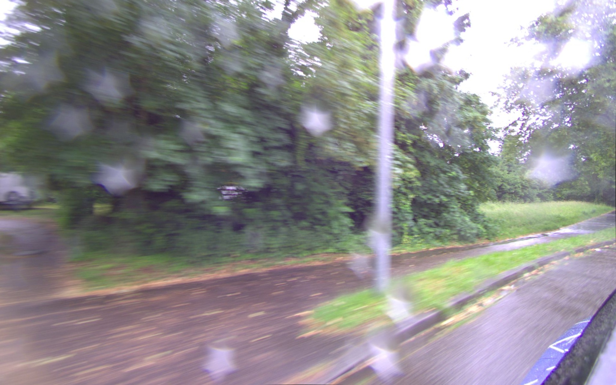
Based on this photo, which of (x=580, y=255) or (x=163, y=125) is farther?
(x=580, y=255)

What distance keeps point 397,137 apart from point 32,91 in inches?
482

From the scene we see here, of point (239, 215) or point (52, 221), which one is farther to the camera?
point (52, 221)

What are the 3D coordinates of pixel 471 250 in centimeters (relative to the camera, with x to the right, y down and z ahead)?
(687, 242, 1304)

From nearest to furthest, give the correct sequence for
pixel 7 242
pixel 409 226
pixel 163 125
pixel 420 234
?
pixel 163 125, pixel 7 242, pixel 409 226, pixel 420 234

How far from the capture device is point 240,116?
678 cm

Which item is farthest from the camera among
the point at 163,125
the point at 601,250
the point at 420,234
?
the point at 420,234

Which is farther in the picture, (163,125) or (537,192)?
(537,192)

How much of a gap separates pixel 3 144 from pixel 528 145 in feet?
99.9

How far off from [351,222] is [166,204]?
27.8 ft

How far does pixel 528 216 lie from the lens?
27586mm

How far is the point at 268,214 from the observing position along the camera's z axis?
940 centimetres

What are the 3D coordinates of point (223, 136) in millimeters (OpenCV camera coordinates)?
(-1607, -1013, 6356)

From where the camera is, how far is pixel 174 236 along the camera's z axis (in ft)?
27.8

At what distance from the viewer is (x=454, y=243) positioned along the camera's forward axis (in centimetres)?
1438

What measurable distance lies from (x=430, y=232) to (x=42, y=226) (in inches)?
646

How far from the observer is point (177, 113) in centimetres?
711

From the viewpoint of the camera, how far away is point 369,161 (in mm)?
8110

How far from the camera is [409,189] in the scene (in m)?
13.6

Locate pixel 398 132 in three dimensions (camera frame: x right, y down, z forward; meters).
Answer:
(3.96, -2.28, 13.35)

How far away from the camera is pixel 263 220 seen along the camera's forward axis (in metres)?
9.13

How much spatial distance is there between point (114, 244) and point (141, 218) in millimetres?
923

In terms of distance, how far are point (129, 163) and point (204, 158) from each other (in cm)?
195
